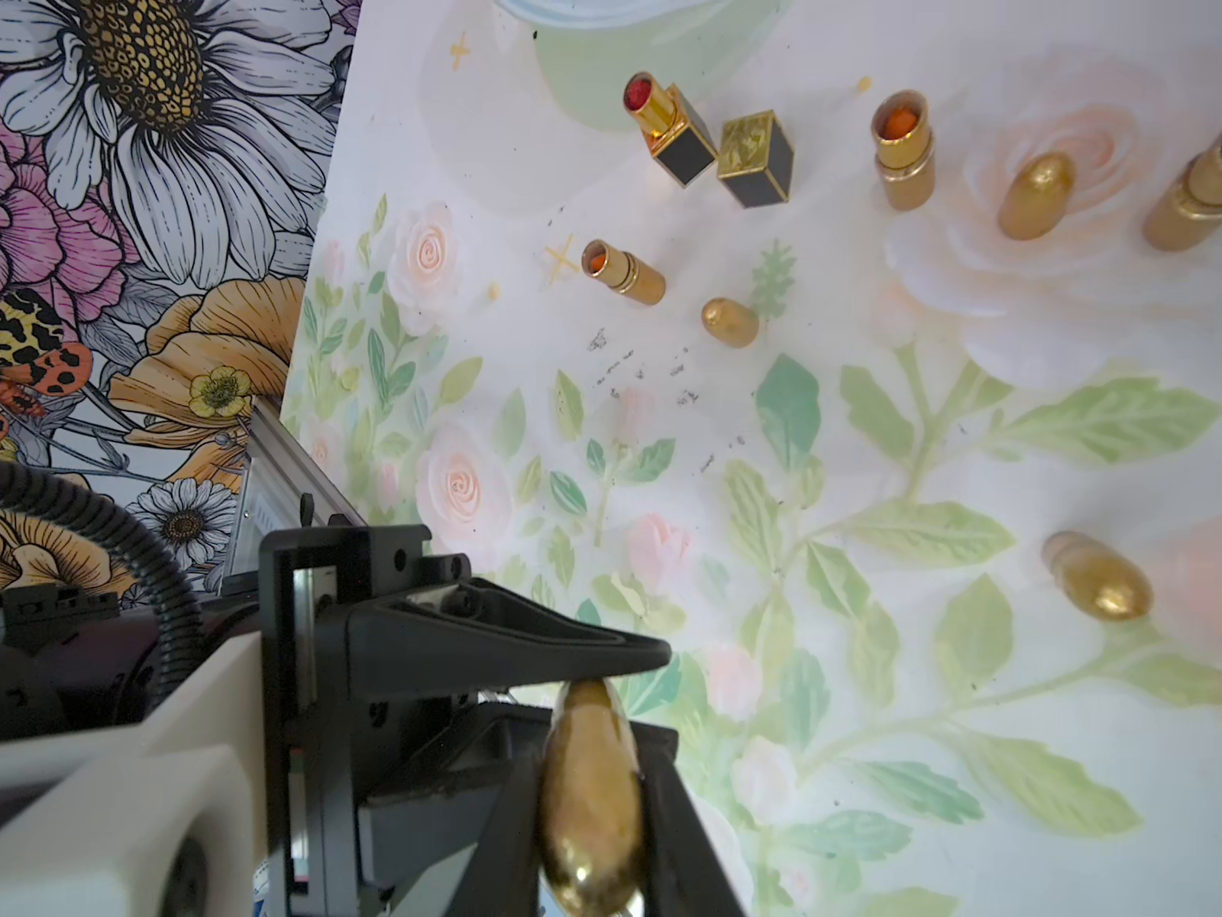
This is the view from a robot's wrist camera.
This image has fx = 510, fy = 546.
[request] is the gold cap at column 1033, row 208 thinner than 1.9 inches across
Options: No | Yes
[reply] Yes
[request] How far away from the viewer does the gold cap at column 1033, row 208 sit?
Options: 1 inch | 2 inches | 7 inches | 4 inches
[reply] 7 inches
